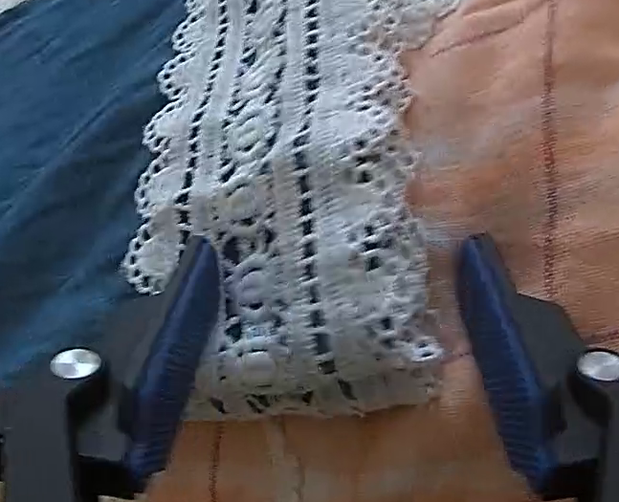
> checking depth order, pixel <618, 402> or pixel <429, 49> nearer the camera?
pixel <618, 402>
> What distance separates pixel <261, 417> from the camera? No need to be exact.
13 centimeters
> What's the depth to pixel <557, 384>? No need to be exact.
8 centimeters
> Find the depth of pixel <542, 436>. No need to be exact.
7 centimeters
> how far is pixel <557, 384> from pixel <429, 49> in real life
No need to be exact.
9 centimeters
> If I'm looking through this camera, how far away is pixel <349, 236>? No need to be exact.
11 centimeters
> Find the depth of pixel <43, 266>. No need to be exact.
17 centimeters
